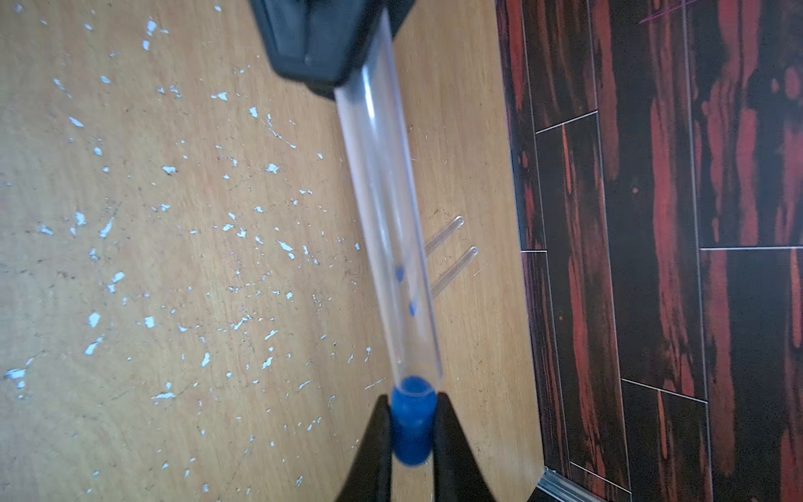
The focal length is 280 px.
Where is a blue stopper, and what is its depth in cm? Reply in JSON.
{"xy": [414, 400], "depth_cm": 8.2}
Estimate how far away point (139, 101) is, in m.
0.219
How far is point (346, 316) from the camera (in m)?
0.327
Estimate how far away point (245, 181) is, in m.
0.264
